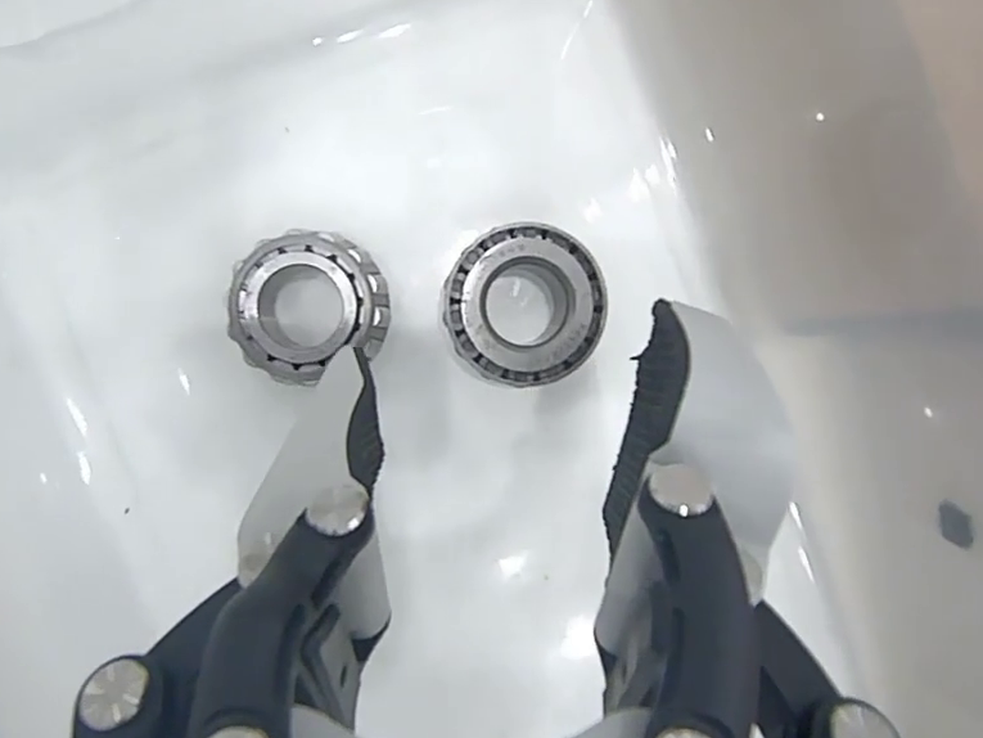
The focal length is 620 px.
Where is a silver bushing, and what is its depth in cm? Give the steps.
Location: (289, 342)
Edge pixels: (228, 306), (388, 306)
Size in the image = 388 − 228 = 160 px
Physical size ≈ 3.6 cm
Depth = focal length × physical size / size in the image = 620 × 3.6 / 160 = 13.9 cm
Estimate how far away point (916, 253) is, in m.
0.100
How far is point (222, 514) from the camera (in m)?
0.155
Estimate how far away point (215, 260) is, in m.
0.152
